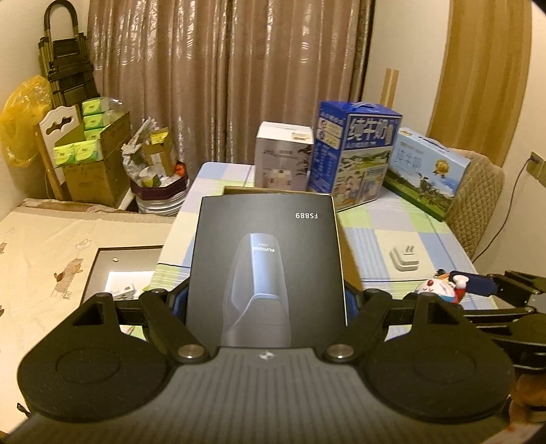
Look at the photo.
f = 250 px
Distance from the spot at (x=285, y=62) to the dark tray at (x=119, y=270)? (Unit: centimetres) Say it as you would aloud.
one hundred thirty-six centimetres
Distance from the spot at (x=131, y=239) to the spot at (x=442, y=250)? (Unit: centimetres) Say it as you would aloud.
one hundred three centimetres
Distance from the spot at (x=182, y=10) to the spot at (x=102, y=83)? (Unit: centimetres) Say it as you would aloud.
seventy centimetres
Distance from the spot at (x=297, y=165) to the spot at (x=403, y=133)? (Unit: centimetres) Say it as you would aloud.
forty-one centimetres
